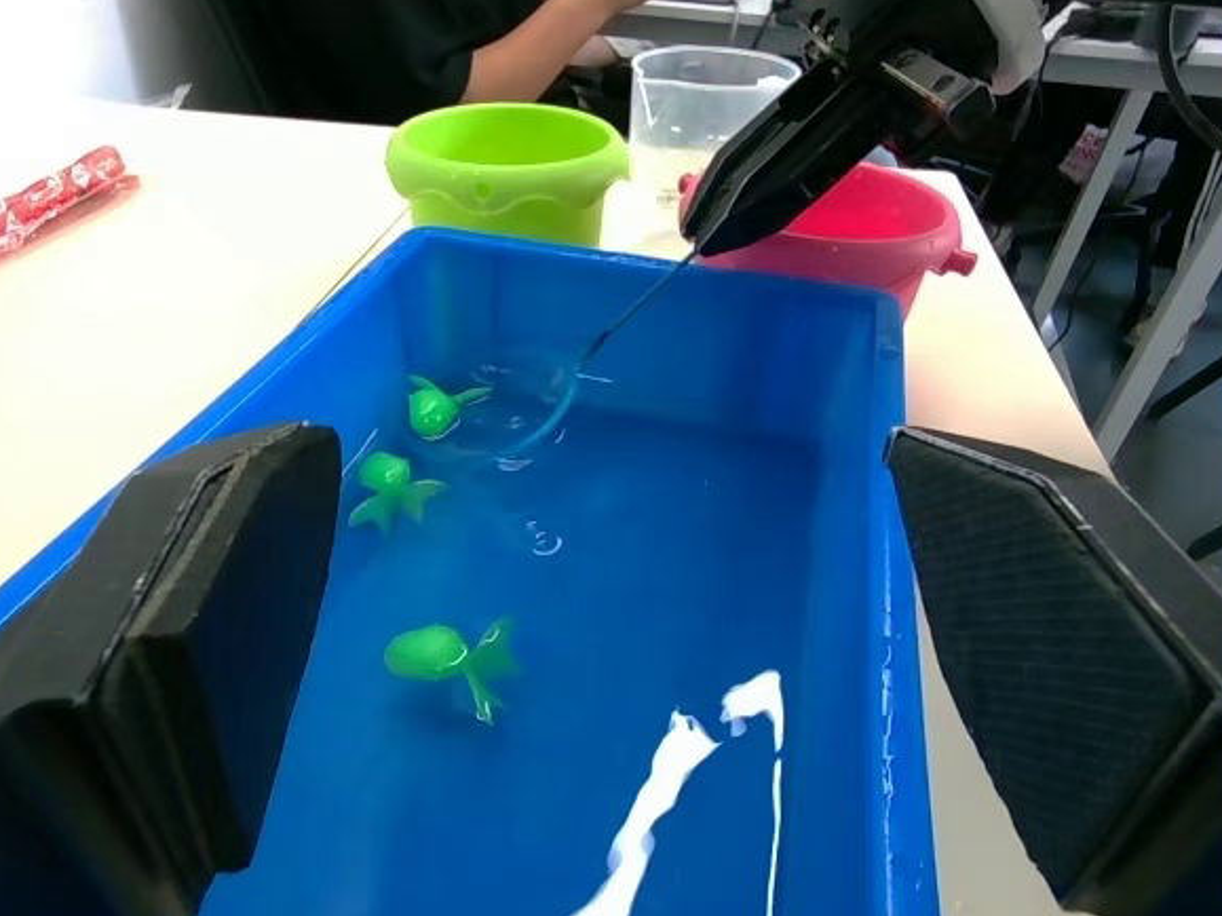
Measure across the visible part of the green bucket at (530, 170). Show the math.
Actual size ≈ 10.3 cm
Edges: (387, 153), (611, 181)
Apparent size = √((611 - 387)² + (181 - 153)²) = 226 px
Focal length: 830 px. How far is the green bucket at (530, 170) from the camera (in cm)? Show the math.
Distance from the camera = focal length × actual size / apparent size = 830 × 10.3 / 226 = 37.8 cm
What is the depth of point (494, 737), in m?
0.222
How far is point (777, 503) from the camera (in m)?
0.303
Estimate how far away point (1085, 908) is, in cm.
6.6
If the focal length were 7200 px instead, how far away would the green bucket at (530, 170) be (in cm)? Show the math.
Distance from the camera = focal length × actual size / apparent size = 7200 × 10.3 / 226 = 328.1 cm
